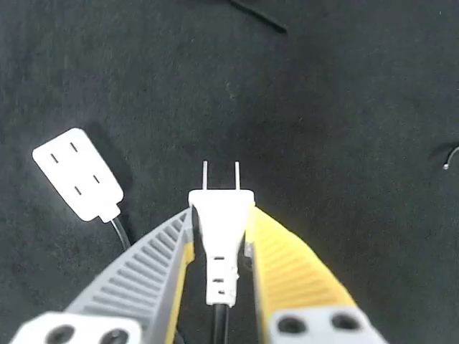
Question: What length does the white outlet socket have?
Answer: Approx. 5.8 cm.

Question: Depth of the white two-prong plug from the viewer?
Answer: Approx. 12.8 cm.

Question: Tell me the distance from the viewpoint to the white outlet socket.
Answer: Approx. 19.2 cm.

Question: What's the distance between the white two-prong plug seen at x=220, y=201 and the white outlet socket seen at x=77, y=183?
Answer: Approx. 10.5 cm.

